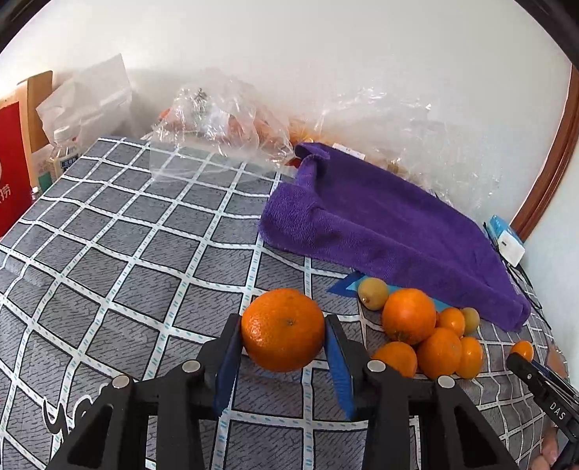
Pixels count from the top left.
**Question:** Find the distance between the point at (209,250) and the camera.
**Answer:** 173 mm

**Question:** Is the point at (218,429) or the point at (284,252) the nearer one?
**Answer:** the point at (218,429)

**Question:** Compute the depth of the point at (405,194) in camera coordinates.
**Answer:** 355 mm

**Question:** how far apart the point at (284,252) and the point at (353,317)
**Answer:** 73 mm

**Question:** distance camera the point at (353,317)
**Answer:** 162 mm

